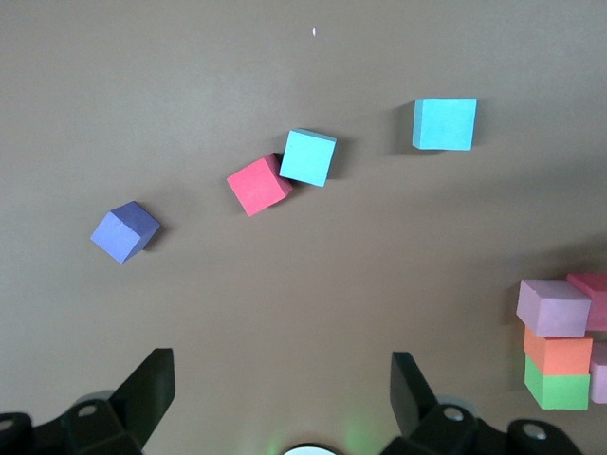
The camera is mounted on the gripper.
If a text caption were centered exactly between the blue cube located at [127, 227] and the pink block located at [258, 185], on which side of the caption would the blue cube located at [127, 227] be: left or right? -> Left
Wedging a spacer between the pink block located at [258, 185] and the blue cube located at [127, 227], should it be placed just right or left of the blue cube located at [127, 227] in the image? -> Right
